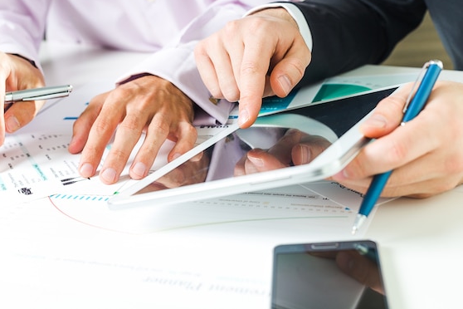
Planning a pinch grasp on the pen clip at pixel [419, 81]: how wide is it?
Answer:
About 4 mm.
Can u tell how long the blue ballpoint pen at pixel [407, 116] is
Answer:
About 133 mm.
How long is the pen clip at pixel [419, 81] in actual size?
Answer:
About 43 mm.
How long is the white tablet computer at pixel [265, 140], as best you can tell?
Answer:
About 222 mm.
